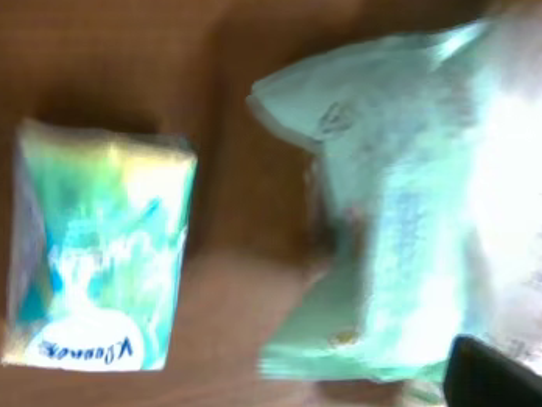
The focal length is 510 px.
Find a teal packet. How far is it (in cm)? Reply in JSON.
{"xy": [374, 103], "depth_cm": 15.2}
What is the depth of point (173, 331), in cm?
19.5
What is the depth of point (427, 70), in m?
0.160
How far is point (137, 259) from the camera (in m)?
0.150
